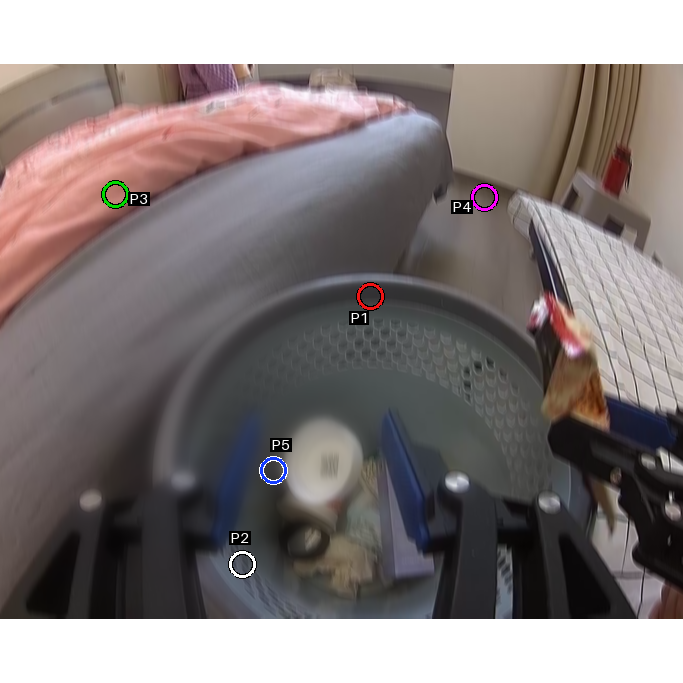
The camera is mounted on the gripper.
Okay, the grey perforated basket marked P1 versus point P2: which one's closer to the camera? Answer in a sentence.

Between the grey perforated basket marked P1 and point P2, the one that comes first in depth is point P2.

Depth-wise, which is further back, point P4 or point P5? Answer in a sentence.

Of point P4 and point P5, the more remote from the camera is point P4.

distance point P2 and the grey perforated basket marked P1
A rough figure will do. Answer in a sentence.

The Euclidean distance from point P2 to the grey perforated basket marked P1 measures 21 centimetres.

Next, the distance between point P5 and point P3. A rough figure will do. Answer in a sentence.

The Euclidean distance from point P5 to point P3 measures 34 centimetres.

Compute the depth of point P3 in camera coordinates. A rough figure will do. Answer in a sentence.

From the viewpoint of this photo, point P3 is 25 centimetres away.

